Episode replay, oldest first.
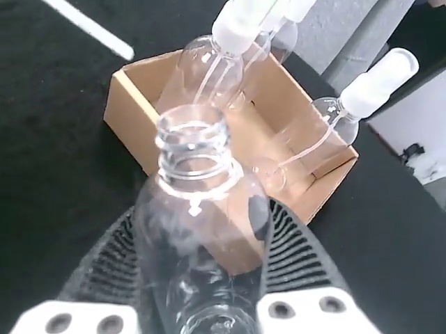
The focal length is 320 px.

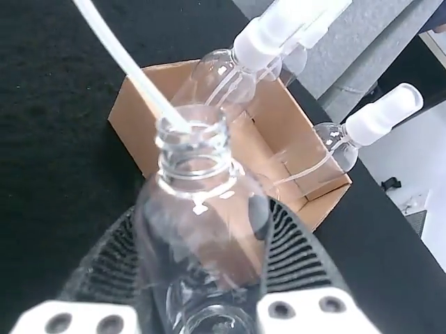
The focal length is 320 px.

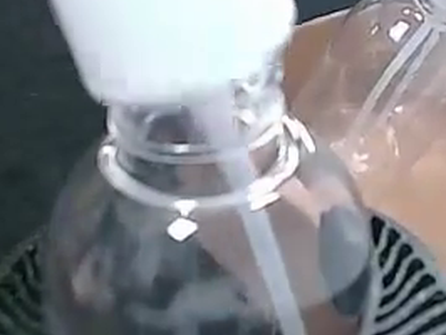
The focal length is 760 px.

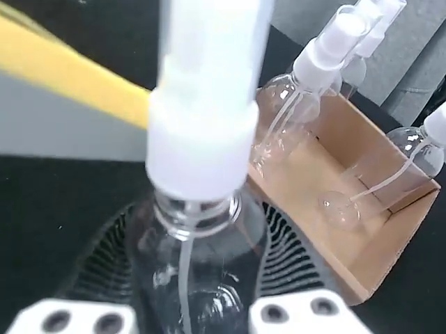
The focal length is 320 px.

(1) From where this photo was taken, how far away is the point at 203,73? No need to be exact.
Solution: About 7 cm from the camera.
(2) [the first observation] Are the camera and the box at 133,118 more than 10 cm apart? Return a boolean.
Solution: true
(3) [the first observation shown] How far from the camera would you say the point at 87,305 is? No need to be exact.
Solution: Maybe 8 cm.
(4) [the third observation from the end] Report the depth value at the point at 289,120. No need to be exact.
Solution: Somewhere near 31 cm.
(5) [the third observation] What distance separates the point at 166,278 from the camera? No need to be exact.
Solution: I'd say 10 cm.
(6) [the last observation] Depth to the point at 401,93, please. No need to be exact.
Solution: The point at 401,93 sits about 55 cm away.
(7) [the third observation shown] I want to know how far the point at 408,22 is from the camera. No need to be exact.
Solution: I'd say 20 cm.
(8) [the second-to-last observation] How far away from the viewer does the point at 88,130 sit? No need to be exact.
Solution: Close to 27 cm.
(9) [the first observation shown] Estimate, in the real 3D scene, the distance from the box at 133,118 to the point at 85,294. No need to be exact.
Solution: 15 cm or so.
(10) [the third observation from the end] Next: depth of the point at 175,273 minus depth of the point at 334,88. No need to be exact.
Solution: -48 cm, approximately.
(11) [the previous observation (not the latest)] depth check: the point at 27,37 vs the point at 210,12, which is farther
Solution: The point at 27,37, I'd say.
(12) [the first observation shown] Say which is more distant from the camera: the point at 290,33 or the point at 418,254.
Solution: The point at 418,254 lies farther out.
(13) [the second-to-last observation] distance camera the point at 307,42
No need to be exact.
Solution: Its depth is about 27 cm.
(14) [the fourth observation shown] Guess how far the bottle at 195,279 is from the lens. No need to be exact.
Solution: Depth: 10 cm.
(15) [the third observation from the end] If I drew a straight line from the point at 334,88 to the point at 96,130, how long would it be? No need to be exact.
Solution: Looks like 48 cm.
